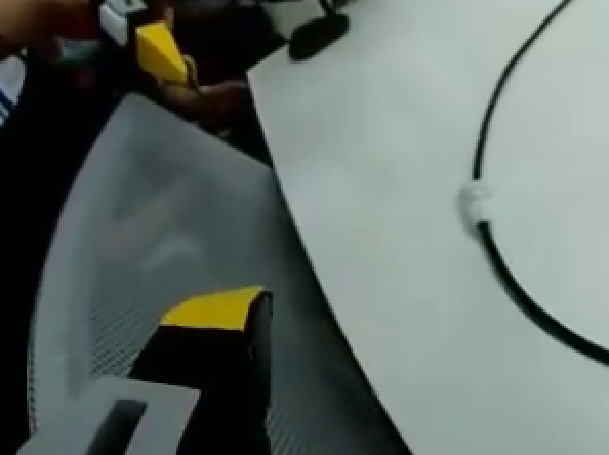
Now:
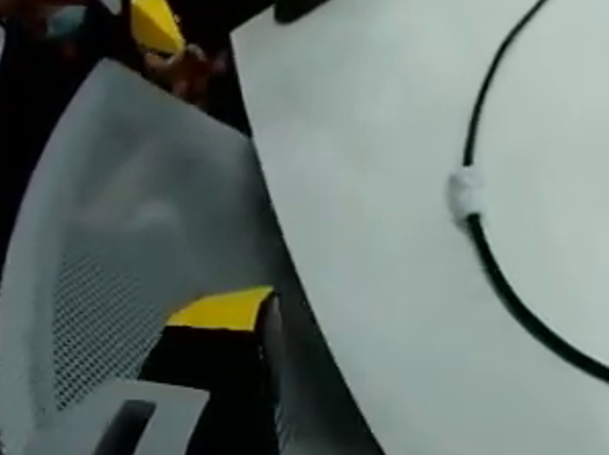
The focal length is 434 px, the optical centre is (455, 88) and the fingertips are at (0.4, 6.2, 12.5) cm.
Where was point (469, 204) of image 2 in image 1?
[478, 213]
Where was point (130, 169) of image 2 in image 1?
[161, 195]
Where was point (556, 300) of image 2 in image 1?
[565, 297]
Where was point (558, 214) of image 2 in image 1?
[563, 219]
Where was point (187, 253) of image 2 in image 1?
[217, 271]
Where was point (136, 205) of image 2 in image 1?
[168, 229]
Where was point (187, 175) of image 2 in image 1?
[216, 200]
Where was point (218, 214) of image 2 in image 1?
[245, 237]
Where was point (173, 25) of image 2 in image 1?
[176, 53]
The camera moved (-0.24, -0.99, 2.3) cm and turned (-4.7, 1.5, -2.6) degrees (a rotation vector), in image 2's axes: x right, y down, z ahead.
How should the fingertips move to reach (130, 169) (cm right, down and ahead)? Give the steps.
Same point in image 1: (161, 195)
Lens distortion: noticeable, but triangulation still works here
Corrected for the turn = (161, 195) rotated by (4.7, -1.5, 2.6) degrees = (145, 146)
Shift in y = 146 - 169 = -23 px
Pixels from centre = 146 - 88 = 58 px
Depth = (focal length × move down - pixels from centre × move ahead) / shift = (434 × (-0.99) - 58 × 2.3) / (-23) = (-429.66 - 133.4) / (-23) = -563.06 / (-23) = 24.5 cm
Right of the camera ≈ -23.5 cm
Down from the camera ≈ 5.8 cm
From the fingertips = (right, down, depth) - fingertips = (-23.5, 5.8, 24.5) - (0.4, 6.2, 12.5) = (-23.9, -0.4, 12.0) cm
Would closing now pinch that exact spot? no
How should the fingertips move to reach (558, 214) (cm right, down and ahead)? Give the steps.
Same point in image 1: (563, 219)
Lens distortion: too large to triangulate
Depth ≈ 24.6 cm
Right of the camera ≈ 6.1 cm
Down from the camera ≈ 7.5 cm
From the fingertips = (right, down, depth) - fingertips = (6.1, 7.5, 24.6) - (0.4, 6.2, 12.5) = (5.7, 1.3, 12.1) cm
Would closing now pinch that exact spot? no
